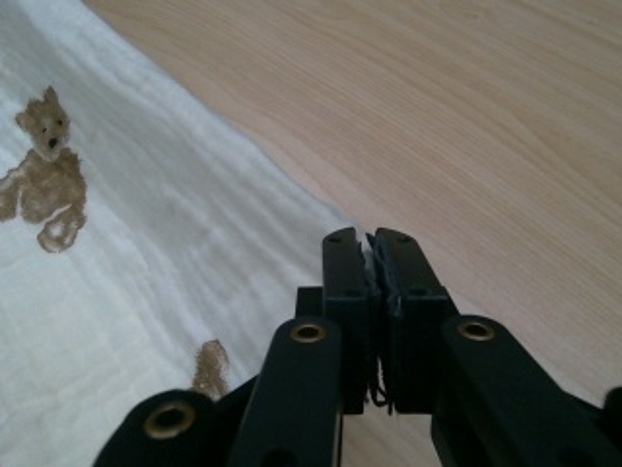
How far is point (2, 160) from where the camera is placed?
0.21m

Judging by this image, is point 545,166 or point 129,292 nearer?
point 129,292

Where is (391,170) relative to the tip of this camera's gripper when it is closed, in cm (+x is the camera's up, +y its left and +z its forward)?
(3.7, -2.6, 9.2)

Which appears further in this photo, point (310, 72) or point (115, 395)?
point (310, 72)

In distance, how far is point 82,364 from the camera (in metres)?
0.16

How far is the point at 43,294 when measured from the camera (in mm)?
174

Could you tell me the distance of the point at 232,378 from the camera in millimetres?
144

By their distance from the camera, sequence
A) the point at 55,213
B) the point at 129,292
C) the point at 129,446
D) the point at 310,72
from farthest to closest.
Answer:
the point at 310,72 → the point at 55,213 → the point at 129,292 → the point at 129,446

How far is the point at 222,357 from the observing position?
0.15 metres

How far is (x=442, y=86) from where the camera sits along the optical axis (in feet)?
0.78

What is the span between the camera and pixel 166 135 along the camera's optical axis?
0.703 ft

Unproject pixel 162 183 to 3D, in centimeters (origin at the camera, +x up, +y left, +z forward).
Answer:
(2.3, 6.8, 19.9)

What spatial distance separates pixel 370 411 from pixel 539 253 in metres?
0.10

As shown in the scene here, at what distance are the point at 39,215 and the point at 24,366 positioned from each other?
70 mm

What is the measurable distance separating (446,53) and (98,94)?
202mm

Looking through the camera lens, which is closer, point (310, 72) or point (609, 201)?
point (609, 201)

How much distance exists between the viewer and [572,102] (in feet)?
0.75

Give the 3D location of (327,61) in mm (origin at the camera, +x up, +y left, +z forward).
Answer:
(103, -10, 252)

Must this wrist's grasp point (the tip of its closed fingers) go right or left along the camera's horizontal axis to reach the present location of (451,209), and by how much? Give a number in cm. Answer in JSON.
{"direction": "right", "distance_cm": 5.1}

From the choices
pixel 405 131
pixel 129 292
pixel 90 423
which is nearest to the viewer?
pixel 90 423

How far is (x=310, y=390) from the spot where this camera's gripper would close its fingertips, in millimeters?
59

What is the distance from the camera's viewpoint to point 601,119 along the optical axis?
0.721 feet

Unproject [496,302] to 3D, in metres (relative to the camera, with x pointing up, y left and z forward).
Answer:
(-0.028, -0.074, 0.165)

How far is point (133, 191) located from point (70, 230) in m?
0.03

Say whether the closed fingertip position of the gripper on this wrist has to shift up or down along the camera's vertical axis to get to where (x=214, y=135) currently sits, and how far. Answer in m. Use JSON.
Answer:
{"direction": "up", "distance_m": 0.055}

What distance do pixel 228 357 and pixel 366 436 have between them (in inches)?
2.15

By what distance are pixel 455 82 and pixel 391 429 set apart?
18.9cm
